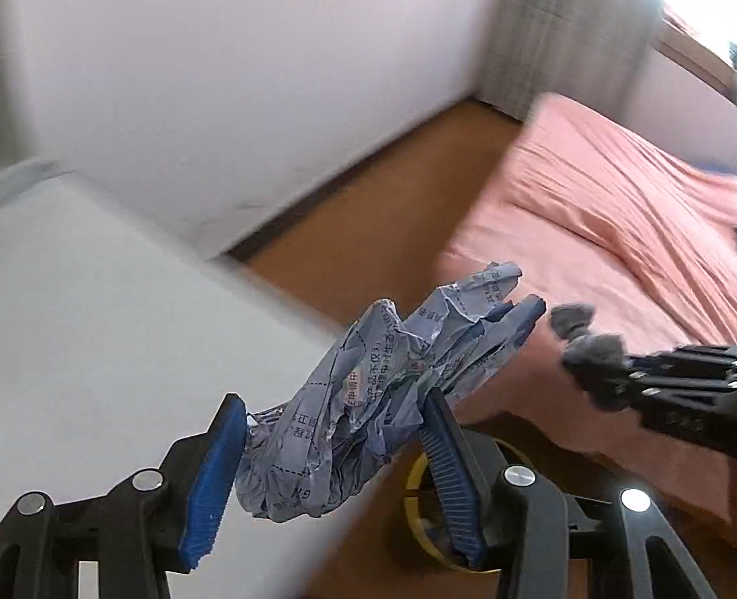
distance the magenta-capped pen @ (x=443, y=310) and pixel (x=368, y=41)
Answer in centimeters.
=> I don't see the magenta-capped pen anywhere in the frame.
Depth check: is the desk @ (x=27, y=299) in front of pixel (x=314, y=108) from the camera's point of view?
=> yes
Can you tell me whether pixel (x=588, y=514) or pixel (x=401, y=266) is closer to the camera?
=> Of pixel (x=588, y=514) and pixel (x=401, y=266), the shallower in depth is pixel (x=588, y=514).
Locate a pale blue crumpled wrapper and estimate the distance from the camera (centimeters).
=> (x=366, y=399), 12.2 centimetres
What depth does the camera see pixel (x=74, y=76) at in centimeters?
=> In this image, the depth of pixel (x=74, y=76) is roughly 42.4 centimetres.
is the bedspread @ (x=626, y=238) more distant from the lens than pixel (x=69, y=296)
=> yes
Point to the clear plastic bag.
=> I can't see the clear plastic bag here.
